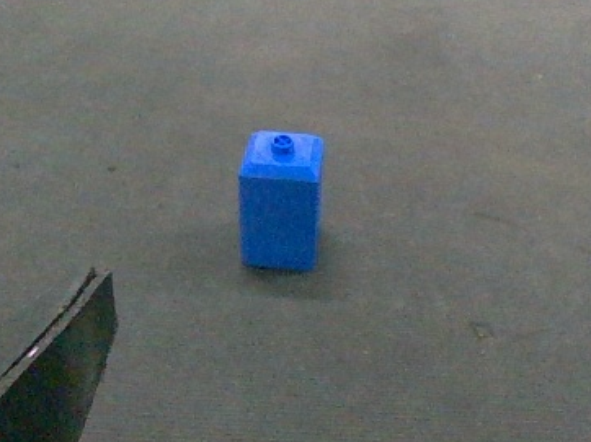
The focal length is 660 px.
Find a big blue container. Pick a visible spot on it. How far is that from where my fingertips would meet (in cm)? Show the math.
Where the fingertips would meet: at (389, 275), depth ≈ 10.0 cm
Big blue container: at (281, 170), depth ≈ 36.5 cm
Forward = object depth - fingertip depth = 36.5 - 10.0 = 26.5 cm
Right of the fingertips ≈ -3.7 cm
Down from the fingertips ≈ 0.2 cm
Distance = √(forward² + right² + down²) = √(26.5² + (-3.7)² + 0.2²) = 26.8 cm
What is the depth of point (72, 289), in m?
0.096
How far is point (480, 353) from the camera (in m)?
0.349
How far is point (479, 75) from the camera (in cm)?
64.9
